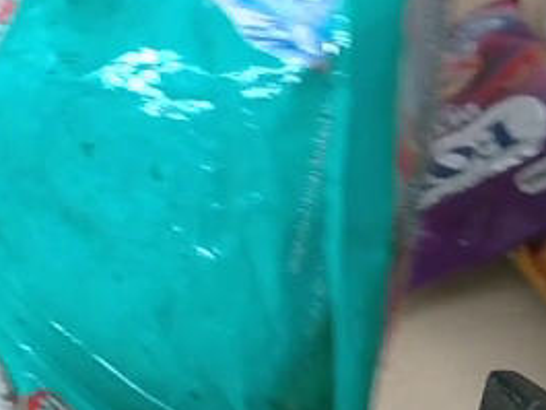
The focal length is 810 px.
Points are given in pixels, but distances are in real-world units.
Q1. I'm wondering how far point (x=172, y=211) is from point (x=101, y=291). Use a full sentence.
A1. The straight-line distance between point (x=101, y=291) and point (x=172, y=211) is 18 millimetres.

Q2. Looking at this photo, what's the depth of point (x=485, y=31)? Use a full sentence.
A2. Point (x=485, y=31) appears at a camera distance of 405 millimetres.

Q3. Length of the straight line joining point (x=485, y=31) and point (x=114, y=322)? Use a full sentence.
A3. Point (x=485, y=31) and point (x=114, y=322) are 339 millimetres apart.

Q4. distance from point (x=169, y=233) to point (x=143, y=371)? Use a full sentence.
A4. The estimated distance from point (x=143, y=371) to point (x=169, y=233) is 20 millimetres.

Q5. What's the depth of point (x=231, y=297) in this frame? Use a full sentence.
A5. The depth of point (x=231, y=297) is 92 millimetres.

